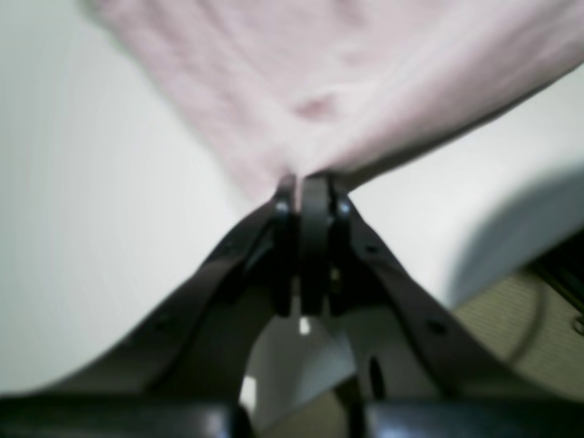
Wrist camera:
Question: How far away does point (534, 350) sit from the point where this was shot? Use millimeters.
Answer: 738 millimeters

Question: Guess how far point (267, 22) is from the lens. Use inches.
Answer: 7.8 inches

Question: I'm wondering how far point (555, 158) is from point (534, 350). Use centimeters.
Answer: 81.6 centimeters

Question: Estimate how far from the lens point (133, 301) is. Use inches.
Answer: 8.9 inches

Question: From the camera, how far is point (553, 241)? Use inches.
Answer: 5.6 inches

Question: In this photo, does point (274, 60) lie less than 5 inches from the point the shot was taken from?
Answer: no

